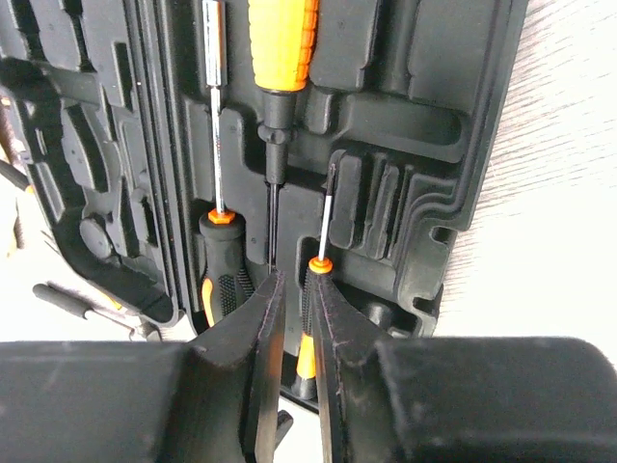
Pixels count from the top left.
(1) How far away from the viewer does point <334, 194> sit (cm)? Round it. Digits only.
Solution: 16
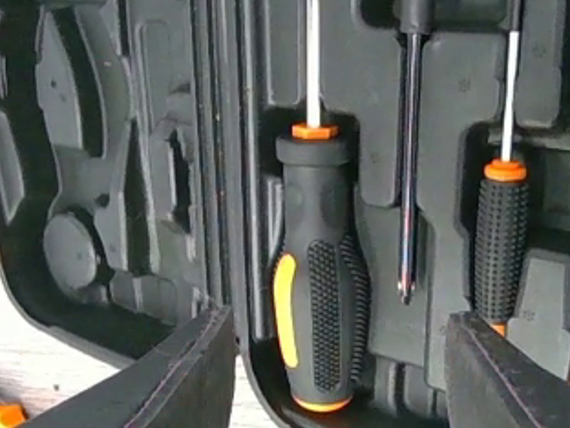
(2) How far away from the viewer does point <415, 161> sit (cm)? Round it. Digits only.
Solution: 20
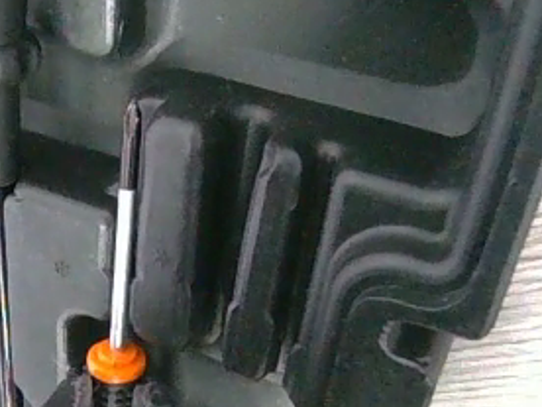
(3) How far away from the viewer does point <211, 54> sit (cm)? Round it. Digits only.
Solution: 12
